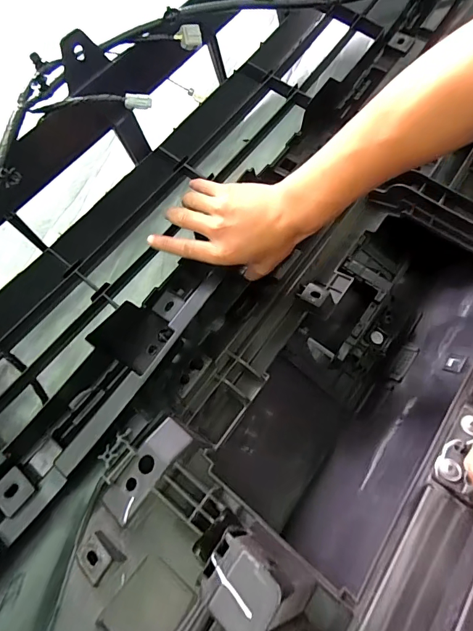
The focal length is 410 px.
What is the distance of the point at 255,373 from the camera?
449 millimetres

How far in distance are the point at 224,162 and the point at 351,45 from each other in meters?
0.281

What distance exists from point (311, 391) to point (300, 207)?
22.5 centimetres

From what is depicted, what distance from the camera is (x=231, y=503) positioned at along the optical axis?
390mm

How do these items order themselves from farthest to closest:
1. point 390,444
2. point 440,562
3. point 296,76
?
1. point 296,76
2. point 390,444
3. point 440,562

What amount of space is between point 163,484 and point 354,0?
63.4cm

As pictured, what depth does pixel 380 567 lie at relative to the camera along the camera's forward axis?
0.331 m

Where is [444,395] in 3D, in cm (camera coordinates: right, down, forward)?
(20.8, 7.4, 44.4)

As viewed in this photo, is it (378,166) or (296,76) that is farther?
(296,76)

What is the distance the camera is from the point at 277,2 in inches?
18.49

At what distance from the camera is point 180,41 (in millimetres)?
461

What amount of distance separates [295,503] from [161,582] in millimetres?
154

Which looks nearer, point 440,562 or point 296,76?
point 440,562

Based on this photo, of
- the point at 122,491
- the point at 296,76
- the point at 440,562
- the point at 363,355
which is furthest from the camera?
the point at 296,76

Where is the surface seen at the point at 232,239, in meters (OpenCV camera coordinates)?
(-0.005, -0.080, 0.400)

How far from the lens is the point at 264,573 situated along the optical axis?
10.16 inches

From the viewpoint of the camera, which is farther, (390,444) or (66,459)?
(390,444)

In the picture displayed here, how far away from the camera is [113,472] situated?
15.15 inches

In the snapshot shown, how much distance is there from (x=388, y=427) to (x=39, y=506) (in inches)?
13.58

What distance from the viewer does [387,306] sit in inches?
21.07

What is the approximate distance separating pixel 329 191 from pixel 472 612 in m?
0.286

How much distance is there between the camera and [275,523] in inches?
17.83

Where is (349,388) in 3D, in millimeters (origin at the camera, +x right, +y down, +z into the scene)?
(130, 77, 501)
